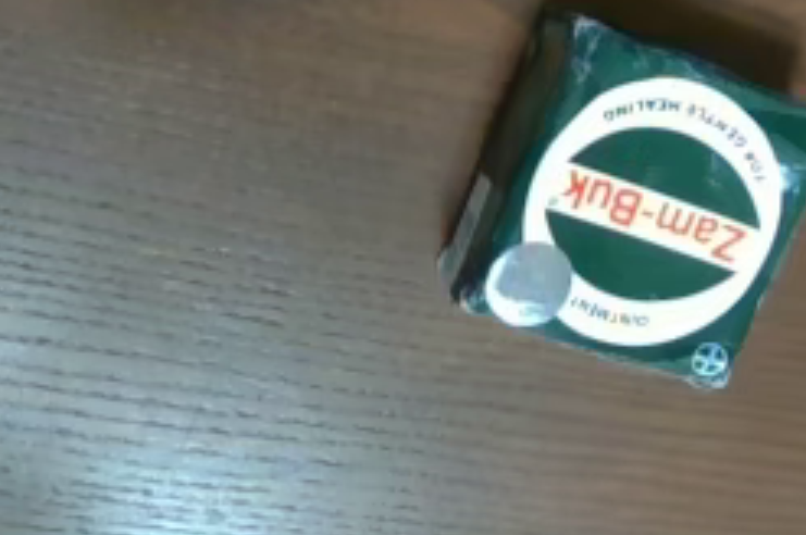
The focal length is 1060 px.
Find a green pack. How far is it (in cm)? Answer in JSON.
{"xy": [654, 164], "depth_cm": 20.9}
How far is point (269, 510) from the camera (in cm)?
23.6
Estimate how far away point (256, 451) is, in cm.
23.3
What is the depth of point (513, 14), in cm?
22.3
